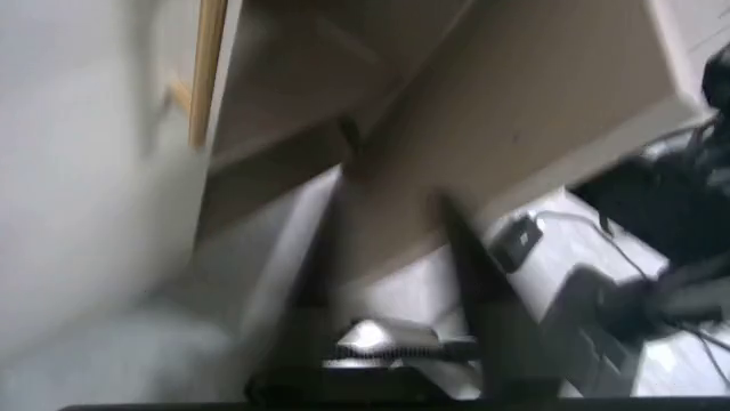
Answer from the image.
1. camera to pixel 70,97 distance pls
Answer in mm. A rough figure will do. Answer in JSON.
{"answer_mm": 193}
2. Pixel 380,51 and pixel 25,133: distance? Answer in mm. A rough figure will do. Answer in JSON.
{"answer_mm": 556}
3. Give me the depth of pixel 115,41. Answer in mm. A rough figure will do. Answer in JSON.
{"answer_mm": 183}
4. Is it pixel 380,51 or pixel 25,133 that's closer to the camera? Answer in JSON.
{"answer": "pixel 25,133"}
